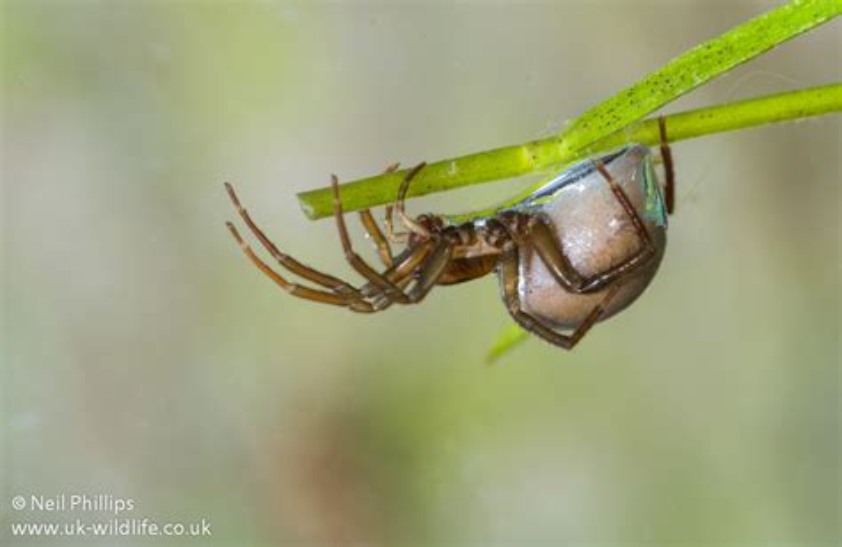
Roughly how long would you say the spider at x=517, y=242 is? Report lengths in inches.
0.7 inches
